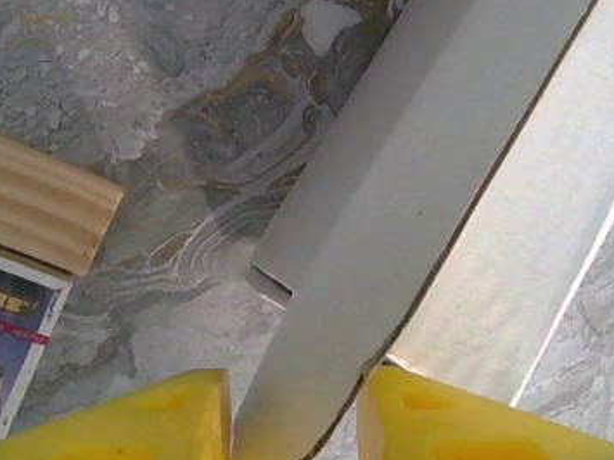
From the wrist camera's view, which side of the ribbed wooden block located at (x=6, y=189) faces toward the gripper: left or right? right
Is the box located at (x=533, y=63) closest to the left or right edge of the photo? right
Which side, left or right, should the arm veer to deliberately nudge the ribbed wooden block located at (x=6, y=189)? left
